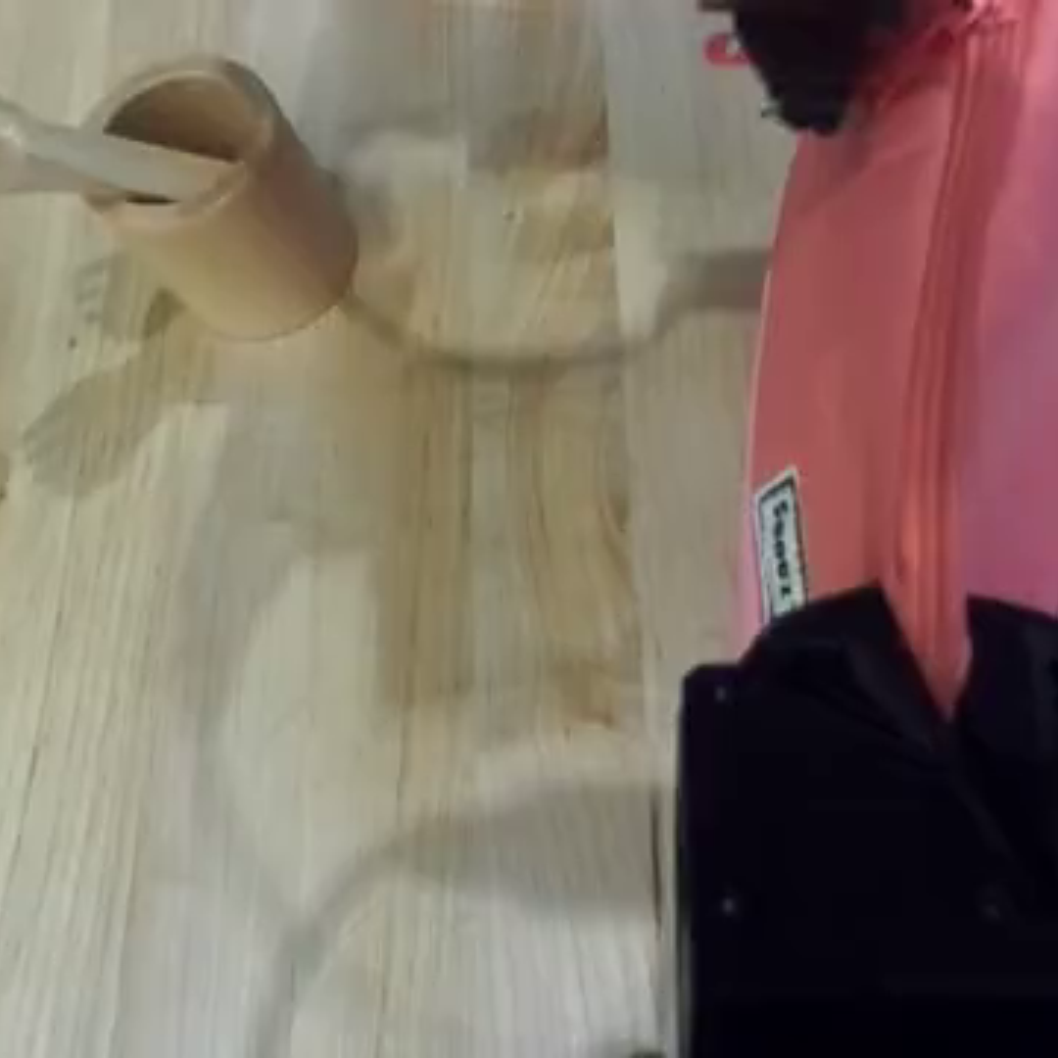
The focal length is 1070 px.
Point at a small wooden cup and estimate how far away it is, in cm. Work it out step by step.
Location: (245, 248)
Edges: (135, 257), (304, 144)
Apparent span = sqrt((304 - 135)**2 + (257 - 144)**2) = 203 px
True span ~ 5.6 cm
Depth = focal length * true span / apparent span = 1070 * 5.6 / 203 = 29.5 cm
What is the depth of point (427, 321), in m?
0.328
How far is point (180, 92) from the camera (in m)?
0.302
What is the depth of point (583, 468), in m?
0.304
